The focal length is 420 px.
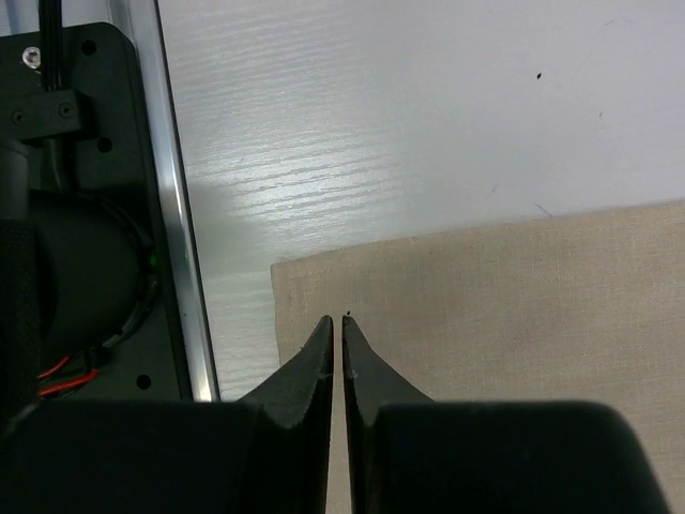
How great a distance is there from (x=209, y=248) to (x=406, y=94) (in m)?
0.110

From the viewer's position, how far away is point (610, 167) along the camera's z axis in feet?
0.605

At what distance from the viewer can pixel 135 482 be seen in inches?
1.20

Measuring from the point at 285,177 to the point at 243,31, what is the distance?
2.60 inches

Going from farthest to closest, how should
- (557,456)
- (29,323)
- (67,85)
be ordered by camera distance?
(67,85), (29,323), (557,456)

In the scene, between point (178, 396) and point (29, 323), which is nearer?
point (29, 323)

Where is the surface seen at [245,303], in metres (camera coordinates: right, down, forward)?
(-0.043, 0.020, 0.188)

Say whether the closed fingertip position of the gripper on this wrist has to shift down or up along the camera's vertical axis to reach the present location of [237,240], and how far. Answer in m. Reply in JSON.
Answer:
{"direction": "up", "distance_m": 0.029}

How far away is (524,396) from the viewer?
190 mm

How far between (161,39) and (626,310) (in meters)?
0.241

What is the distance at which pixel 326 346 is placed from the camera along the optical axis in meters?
0.110

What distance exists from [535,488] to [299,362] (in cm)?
7.2

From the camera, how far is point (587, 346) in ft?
0.622

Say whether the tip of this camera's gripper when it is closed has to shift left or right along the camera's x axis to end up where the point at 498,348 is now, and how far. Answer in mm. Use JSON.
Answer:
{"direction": "right", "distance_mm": 73}

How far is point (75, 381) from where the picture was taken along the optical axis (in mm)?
173

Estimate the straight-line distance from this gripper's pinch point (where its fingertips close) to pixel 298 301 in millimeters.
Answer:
42

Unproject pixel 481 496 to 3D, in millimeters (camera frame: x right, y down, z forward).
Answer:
(10, 17, 30)

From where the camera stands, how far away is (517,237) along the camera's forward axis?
0.611 feet

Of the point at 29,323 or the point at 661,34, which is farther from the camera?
the point at 661,34

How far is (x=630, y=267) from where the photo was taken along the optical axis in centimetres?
18.8

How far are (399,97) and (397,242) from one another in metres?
0.063

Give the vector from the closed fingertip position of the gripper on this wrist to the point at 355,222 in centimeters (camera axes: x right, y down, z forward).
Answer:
(0.9, -3.7, 3.7)

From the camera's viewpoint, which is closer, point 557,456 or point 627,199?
point 557,456

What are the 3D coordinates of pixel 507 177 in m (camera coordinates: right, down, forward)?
(0.074, -0.036, 0.185)

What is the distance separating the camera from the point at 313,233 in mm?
186

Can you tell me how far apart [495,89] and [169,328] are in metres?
0.175

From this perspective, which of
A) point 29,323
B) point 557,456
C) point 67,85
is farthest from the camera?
point 67,85
